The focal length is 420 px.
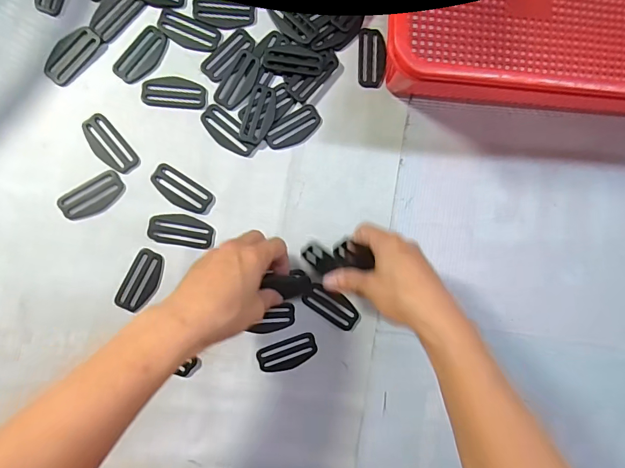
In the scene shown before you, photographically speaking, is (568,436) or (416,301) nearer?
(416,301)

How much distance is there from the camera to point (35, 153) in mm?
396

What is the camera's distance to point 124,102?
407 millimetres

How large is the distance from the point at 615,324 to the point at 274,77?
0.46 m

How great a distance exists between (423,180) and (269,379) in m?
0.26

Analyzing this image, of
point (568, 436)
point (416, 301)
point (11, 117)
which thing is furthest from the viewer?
point (568, 436)

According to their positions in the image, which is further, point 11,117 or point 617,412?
point 617,412

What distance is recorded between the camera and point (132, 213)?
15.78 inches

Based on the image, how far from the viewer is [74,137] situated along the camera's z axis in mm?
397

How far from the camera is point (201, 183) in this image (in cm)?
41.2

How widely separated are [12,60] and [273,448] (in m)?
0.45

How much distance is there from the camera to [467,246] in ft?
1.47

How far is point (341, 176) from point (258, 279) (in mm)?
163

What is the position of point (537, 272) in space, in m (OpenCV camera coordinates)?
(0.246, 0.043, 0.455)

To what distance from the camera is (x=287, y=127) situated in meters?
0.42

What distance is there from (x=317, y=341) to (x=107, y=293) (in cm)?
20.8

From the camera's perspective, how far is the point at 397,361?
42.8cm

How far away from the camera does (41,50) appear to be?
1.310 feet

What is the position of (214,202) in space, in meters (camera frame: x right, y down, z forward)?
(-0.097, -0.031, 0.414)

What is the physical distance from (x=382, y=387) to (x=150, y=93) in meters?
0.38

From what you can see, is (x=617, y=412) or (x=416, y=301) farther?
(x=617, y=412)

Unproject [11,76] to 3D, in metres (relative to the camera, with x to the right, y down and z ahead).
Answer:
(-0.287, -0.150, 0.396)

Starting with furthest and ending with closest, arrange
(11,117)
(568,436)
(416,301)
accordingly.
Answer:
(568,436)
(11,117)
(416,301)
